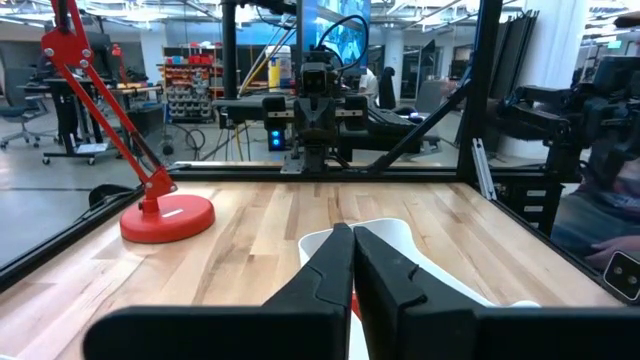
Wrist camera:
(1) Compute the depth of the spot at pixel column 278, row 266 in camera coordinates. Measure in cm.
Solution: 37.2
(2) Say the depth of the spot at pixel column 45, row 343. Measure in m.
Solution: 0.280
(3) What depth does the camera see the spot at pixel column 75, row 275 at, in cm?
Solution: 35.8
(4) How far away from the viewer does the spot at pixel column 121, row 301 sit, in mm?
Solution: 323
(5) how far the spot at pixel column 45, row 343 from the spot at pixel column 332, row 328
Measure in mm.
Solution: 366
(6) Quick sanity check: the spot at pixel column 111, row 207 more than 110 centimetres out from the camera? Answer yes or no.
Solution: No.
